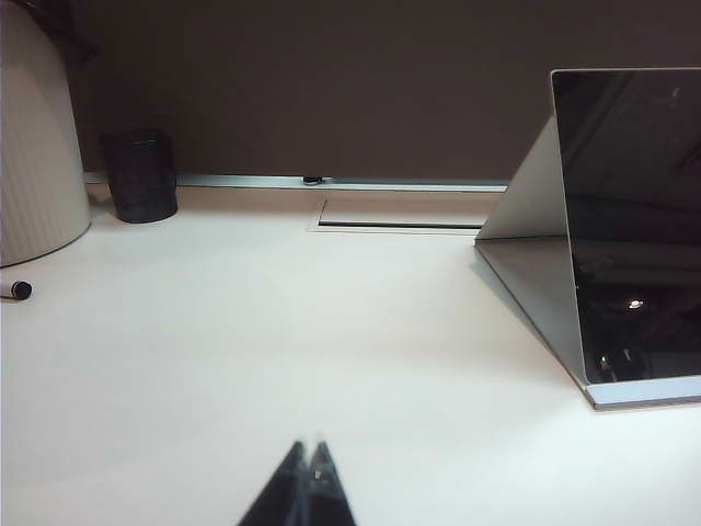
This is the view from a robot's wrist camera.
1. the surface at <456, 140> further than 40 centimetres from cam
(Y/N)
Y
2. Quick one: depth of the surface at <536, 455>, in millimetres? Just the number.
297
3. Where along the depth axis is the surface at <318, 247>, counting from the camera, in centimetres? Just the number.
55.2
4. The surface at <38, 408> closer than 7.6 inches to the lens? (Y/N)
N
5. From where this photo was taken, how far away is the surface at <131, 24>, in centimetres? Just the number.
61.6
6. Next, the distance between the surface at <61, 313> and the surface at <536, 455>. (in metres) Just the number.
0.393
